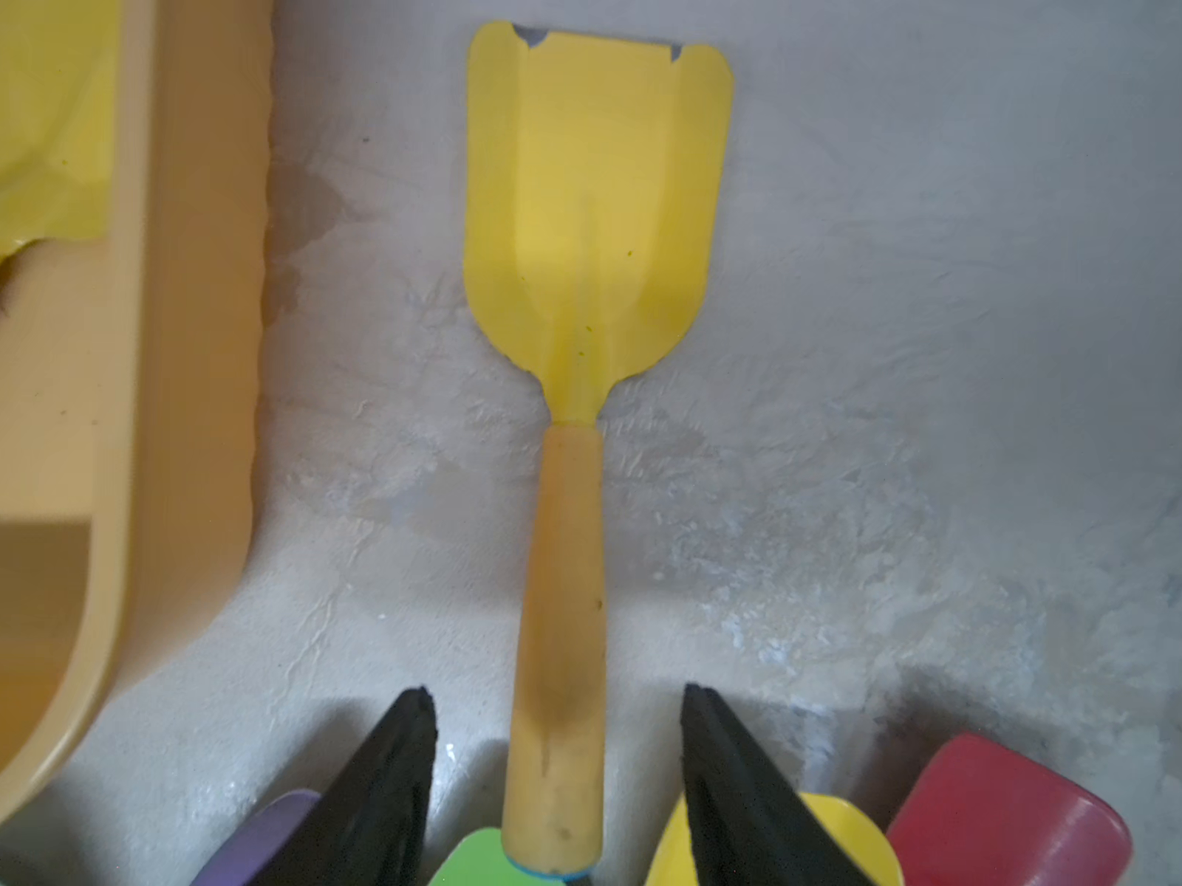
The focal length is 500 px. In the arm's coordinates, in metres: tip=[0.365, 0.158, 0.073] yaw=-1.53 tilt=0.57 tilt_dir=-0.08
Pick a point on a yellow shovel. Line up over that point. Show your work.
Yellow shovel: at (596, 121)
Spot straight below the gripper: (550, 671)
Error right in the picture ≈ 0.013 m
Error up in the picture ≈ 0.142 m
Picture right, in the arm's axes = (cos(yaw), sin(yaw)) = (cos(-1.53), sin(-1.53)) = (0.041, -0.999)
Picture up, in the arm's axes = (-sin(yaw), cos(yaw)) = (0.999, 0.041)
Move = error right × picture right + error up × picture up = 0.013 × (0.041, -0.999) + 0.142 × (0.999, 0.041) = (0.142, -0.007) m
Target = tip + move = (0.365, 0.158) + (0.142, -0.007) = (0.507, 0.151) m
Length of the move = √(0.142² + (-0.007)²) = 0.142 m
Lined up before the move (within 0.02 m)? 0.142 ≥ 0.02, so no
